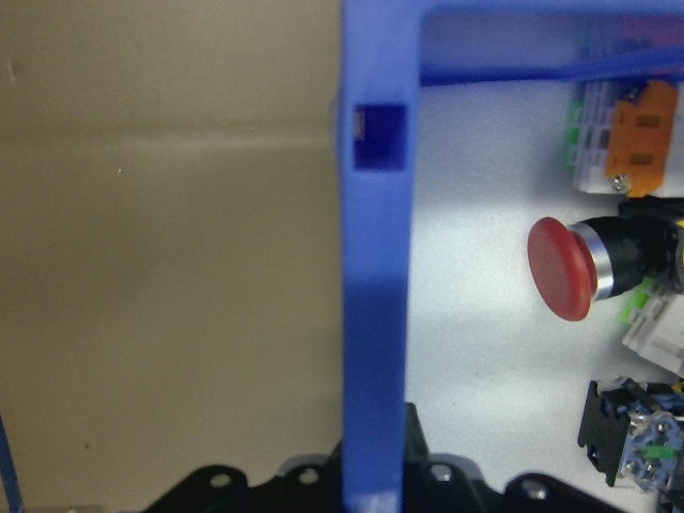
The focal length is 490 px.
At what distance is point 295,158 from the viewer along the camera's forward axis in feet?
0.90

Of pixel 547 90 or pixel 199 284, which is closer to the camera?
pixel 547 90

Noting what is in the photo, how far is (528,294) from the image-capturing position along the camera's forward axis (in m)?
0.27

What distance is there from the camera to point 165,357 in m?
0.30

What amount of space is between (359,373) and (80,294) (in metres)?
0.25

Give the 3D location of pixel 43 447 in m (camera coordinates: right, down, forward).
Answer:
(-0.193, 0.122, 0.313)

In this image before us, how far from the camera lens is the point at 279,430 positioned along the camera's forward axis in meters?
0.31

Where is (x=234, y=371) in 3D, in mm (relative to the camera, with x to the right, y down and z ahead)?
(-69, 71, 303)

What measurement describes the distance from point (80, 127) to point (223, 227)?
0.302 feet

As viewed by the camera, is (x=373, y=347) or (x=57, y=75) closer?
(x=373, y=347)

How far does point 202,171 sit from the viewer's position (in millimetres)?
274

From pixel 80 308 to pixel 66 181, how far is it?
0.07m

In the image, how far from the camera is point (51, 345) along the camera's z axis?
0.973 ft

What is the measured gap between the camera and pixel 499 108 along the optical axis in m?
0.24

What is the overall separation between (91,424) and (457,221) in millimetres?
257

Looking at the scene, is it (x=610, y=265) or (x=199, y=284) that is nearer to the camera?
(x=610, y=265)

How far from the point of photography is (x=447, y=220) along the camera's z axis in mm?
252

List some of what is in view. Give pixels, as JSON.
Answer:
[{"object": "red mushroom push-button", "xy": [565, 268]}]
